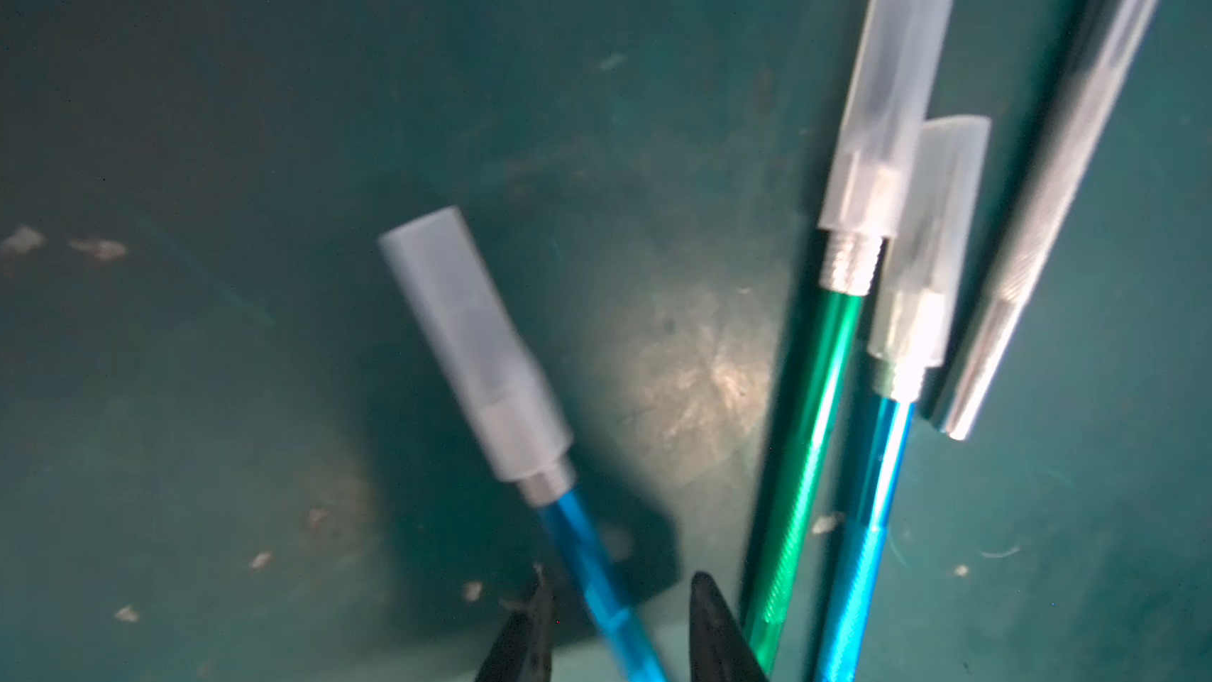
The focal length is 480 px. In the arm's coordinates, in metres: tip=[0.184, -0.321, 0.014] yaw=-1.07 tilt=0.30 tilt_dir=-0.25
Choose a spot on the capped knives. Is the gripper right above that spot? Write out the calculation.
Capped knives: pixel (806, 443)
Going straight down, the gripper lands at: (621, 575)
Offset right in the picture ≈ 0.036 m
Offset up in the picture ≈ 0.025 m
Picture right, in the arm's axes = (cos(yaw), sin(yaw)) = (cos(-1.07), sin(-1.07)) = (0.480, -0.877)
Picture up, in the arm's axes = (-sin(yaw), cos(yaw)) = (0.877, 0.480)
Move = offset right · picture right + offset up · picture up = 0.036 · (0.480, -0.877) + 0.025 · (0.877, 0.480) = (0.039, -0.020) m
New position = tip + move = (0.184, -0.321) + (0.039, -0.020) = (0.223, -0.341) m
Distance to move = √(0.039² + (-0.020)²) = 0.044 m
Lined up (within 0.02 m)? 0.044 ≥ 0.02, so no
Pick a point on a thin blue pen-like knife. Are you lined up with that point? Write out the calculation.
Thin blue pen-like knife: pixel (577, 542)
Going straight down, the gripper lands at: (621, 575)
Offset right in the picture ≈ -0.009 m
Offset up in the picture ≈ 0.009 m
Picture right, in the arm's axes = (cos(yaw), sin(yaw)) = (cos(-1.07), sin(-1.07)) = (0.480, -0.877)
Picture up, in the arm's axes = (-sin(yaw), cos(yaw)) = (0.877, 0.480)
Move = offset right · picture right + offset up · picture up = -0.009 · (0.480, -0.877) + 0.009 · (0.877, 0.480) = (0.004, 0.012) m
New position = tip + move = (0.184, -0.321) + (0.004, 0.012) = (0.188, -0.309) m
Distance to move = √(0.004² + 0.012²) = 0.013 m
Lined up (within 0.02 m)? 0.013 < 0.02, so yes
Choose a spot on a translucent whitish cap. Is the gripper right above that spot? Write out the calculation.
Translucent whitish cap: pixel (473, 346)
Going straight down, the gripper lands at: (621, 575)
Offset right in the picture ≈ -0.025 m
Offset up in the picture ≈ 0.046 m
Picture right, in the arm's axes = (cos(yaw), sin(yaw)) = (cos(-1.07), sin(-1.07)) = (0.480, -0.877)
Picture up, in the arm's axes = (-sin(yaw), cos(yaw)) = (0.877, 0.480)
Move = offset right · picture right + offset up · picture up = -0.025 · (0.480, -0.877) + 0.046 · (0.877, 0.480) = (0.028, 0.044) m
New position = tip + move = (0.184, -0.321) + (0.028, 0.044) = (0.212, -0.277) m
Distance to move = √(0.028² + 0.044²) = 0.052 m
Lined up (within 0.02 m)? 0.052 ≥ 0.02, so no
